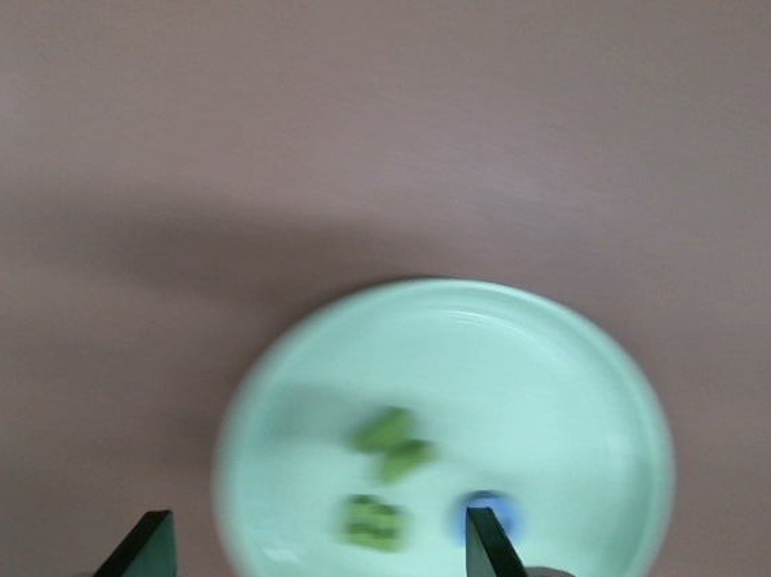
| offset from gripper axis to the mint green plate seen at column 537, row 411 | Right by 9.6 cm, then up by 1.2 cm. |
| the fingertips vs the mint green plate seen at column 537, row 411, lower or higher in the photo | Lower. |
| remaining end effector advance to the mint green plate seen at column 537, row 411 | 8.1 cm. |
